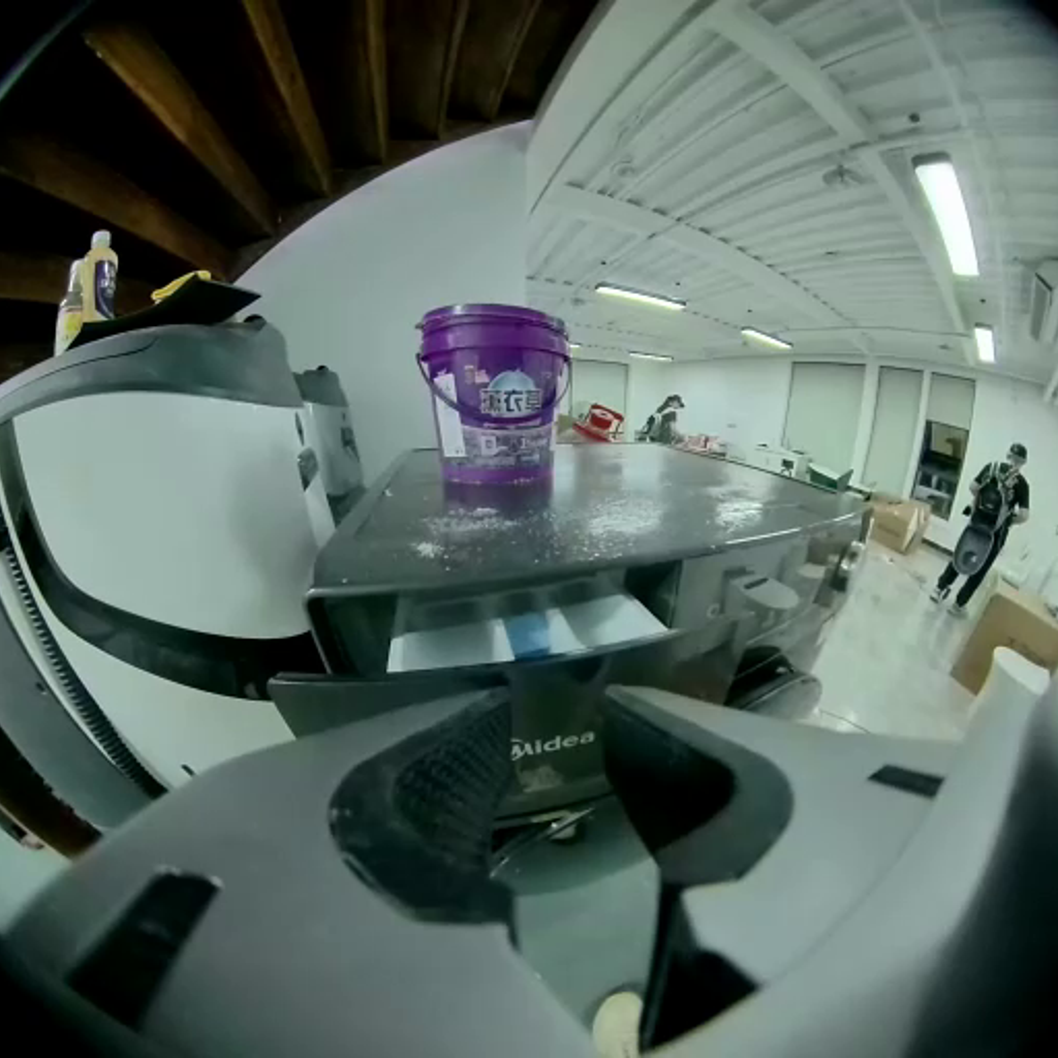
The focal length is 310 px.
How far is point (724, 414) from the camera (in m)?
5.314
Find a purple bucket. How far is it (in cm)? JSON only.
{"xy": [494, 364], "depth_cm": 27.7}
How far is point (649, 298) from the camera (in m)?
3.251
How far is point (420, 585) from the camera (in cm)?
14.7
